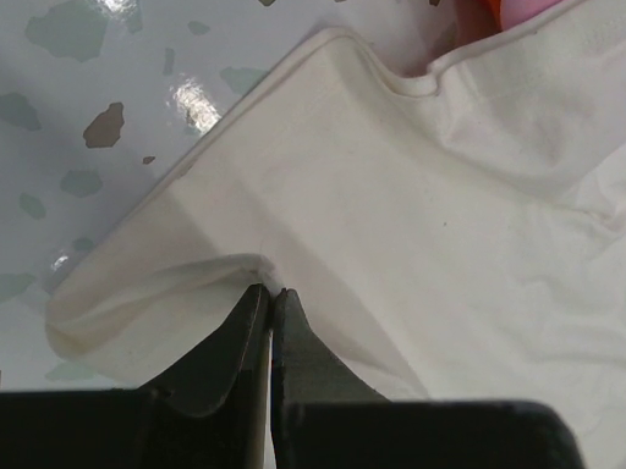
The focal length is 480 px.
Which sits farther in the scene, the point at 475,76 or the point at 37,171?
the point at 475,76

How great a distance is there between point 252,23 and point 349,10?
0.046m

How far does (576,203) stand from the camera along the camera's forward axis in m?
0.310

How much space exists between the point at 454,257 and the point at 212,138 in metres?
0.161

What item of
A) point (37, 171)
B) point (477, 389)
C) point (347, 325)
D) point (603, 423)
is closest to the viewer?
point (37, 171)

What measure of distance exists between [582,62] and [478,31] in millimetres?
69

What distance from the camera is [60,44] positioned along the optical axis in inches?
6.53

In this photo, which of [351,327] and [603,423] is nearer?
[351,327]

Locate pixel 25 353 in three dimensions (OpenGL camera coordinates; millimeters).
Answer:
(-120, -50, -195)

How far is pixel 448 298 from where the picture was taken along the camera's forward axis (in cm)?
29.3

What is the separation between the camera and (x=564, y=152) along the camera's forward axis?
21.8 cm

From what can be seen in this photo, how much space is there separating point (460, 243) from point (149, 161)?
182 millimetres

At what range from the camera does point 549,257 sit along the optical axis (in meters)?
0.324

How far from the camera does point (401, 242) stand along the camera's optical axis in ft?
0.865

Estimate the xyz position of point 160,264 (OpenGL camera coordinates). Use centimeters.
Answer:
(-6.7, -1.3, -20.8)

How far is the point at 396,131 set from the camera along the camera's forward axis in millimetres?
239

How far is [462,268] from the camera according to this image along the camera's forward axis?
0.953 feet

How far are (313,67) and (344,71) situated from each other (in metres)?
0.016

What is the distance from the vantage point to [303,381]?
0.078 meters

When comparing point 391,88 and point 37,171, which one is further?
point 391,88

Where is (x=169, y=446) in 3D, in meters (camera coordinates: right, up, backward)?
(-0.013, -0.018, -0.042)

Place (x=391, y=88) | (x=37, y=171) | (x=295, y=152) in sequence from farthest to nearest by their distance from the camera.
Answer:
(x=295, y=152) → (x=391, y=88) → (x=37, y=171)

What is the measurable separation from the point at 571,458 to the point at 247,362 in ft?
0.208
